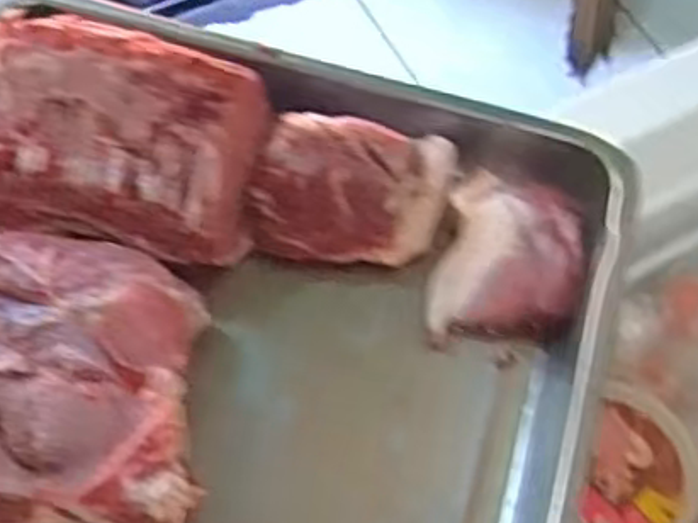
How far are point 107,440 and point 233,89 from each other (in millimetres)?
191

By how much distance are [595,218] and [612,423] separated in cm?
13.1

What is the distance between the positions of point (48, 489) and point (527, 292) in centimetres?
26.6

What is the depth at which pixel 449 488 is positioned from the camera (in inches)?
20.71

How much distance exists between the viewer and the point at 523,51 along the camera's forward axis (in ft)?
5.50

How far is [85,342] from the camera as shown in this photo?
0.50m

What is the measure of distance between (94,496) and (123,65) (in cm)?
22.0

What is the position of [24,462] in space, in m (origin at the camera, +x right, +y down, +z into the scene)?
(-0.150, 0.093, 0.473)

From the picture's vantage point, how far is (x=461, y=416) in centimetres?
54.3

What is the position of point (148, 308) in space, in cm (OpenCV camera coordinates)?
(-9.8, 2.3, 50.2)

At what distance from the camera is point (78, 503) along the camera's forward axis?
1.523 ft

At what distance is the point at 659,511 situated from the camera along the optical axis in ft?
2.02

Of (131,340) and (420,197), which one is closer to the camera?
(131,340)

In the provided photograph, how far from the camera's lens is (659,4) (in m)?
1.77

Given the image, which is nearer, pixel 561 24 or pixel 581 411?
pixel 581 411

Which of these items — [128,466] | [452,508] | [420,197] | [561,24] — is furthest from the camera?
[561,24]

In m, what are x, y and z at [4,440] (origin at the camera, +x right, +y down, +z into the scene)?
(-0.160, 0.083, 0.474)

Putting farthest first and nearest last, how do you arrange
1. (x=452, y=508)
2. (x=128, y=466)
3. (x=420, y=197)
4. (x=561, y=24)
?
(x=561, y=24) → (x=420, y=197) → (x=452, y=508) → (x=128, y=466)

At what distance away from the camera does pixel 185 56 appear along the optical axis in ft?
1.76

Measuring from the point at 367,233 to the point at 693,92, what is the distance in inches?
12.45

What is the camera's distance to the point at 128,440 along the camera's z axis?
18.59 inches

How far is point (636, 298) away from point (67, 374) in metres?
0.38

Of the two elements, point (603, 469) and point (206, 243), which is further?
point (603, 469)
